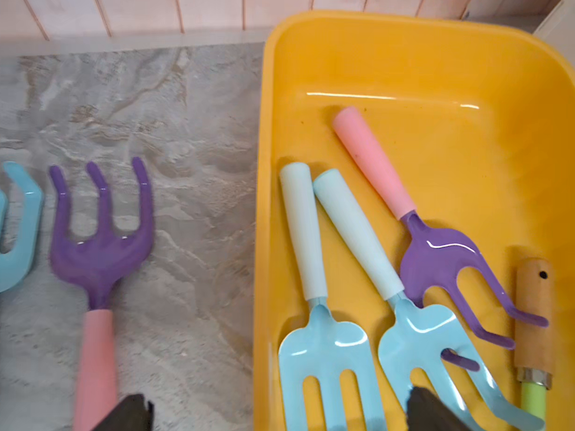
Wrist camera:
how far do the fingers have to go forward to get to the storage box at (491,173)
1. 114 millimeters 2. 202 millimeters 3. 65 millimeters 4. 357 millimeters
2.
Approach-axis distance from fingertips to the purple rake at (437,259), please.
1. 135 millimeters 2. 63 millimeters 3. 29 millimeters
1.
What would it take, sideways and vertically, for the arm to point at the storage box at (491,173)?
1. left by 188 millimeters, up by 3 millimeters 2. right by 188 millimeters, up by 3 millimeters
2.
